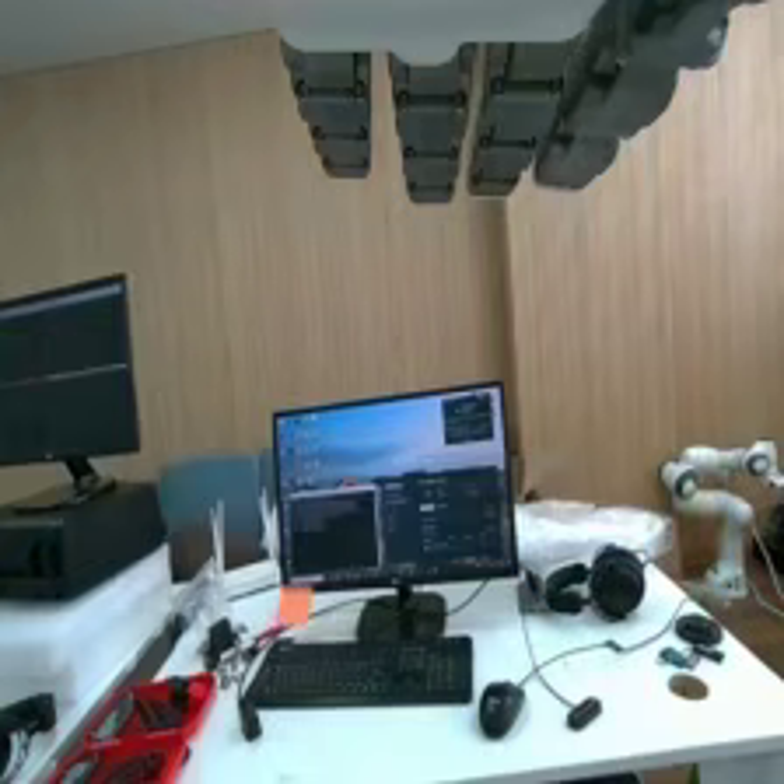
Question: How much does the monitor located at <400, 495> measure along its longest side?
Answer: 52.3 centimetres

